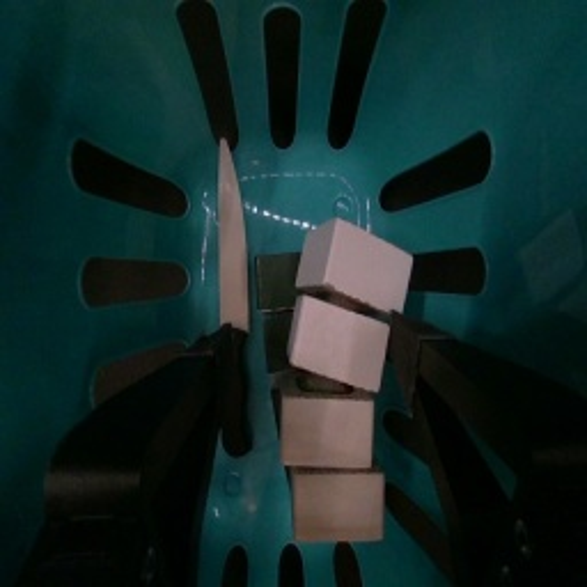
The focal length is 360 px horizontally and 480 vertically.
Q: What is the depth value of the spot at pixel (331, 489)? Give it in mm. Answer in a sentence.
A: The spot at pixel (331, 489) sits about 133 mm away.
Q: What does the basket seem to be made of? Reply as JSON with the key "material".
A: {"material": "plastic"}
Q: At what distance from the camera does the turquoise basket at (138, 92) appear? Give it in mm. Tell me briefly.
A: Close to 134 mm.
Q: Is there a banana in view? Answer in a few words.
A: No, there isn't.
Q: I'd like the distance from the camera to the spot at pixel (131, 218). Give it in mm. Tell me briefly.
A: Looks like 151 mm.
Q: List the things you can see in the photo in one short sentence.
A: I can see a knife with a dark handle, some pale blocks, a teal basket with slots and the dark gripper fingers.
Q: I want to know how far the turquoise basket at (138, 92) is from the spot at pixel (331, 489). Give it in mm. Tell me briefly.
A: Roughly 132 mm in a straight line.
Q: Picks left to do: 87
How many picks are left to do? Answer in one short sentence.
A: There are 87 picks left to do.
